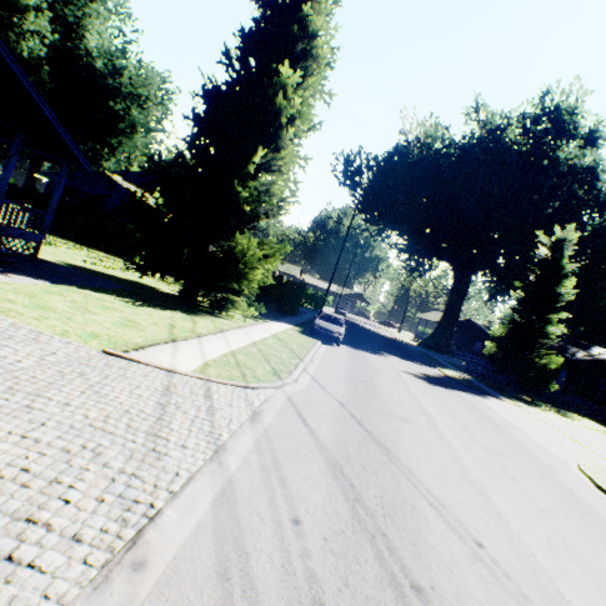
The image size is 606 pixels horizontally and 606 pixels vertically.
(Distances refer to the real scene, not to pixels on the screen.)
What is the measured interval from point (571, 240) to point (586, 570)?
29751 mm

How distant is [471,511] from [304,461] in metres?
2.84

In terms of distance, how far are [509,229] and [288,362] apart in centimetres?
4259

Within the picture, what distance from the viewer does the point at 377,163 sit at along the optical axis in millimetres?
55273

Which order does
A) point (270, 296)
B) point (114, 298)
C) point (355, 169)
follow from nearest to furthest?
point (114, 298), point (270, 296), point (355, 169)

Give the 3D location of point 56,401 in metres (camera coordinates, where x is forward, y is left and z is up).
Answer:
(5.68, 3.24, -1.32)

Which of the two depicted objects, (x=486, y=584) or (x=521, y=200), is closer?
(x=486, y=584)

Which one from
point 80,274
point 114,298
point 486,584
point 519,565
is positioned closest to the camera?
point 486,584

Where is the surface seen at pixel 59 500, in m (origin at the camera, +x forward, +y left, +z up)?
(3.76, 2.13, -1.75)

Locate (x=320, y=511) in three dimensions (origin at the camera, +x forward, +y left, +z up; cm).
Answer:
(489, -24, -255)

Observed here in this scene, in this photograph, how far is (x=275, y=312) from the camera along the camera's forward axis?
104ft

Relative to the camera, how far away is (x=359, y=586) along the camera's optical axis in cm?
378

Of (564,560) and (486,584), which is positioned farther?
(564,560)

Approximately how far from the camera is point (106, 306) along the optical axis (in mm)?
13224

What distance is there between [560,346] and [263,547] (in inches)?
1601

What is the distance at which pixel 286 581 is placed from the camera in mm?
3593

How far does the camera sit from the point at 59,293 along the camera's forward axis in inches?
512

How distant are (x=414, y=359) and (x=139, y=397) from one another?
27970mm

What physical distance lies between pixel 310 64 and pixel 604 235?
44.4 metres

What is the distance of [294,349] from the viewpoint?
1620 cm

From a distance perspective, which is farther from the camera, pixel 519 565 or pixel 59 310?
pixel 59 310

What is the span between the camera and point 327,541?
4.34m

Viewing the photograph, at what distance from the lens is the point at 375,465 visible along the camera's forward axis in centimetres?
689
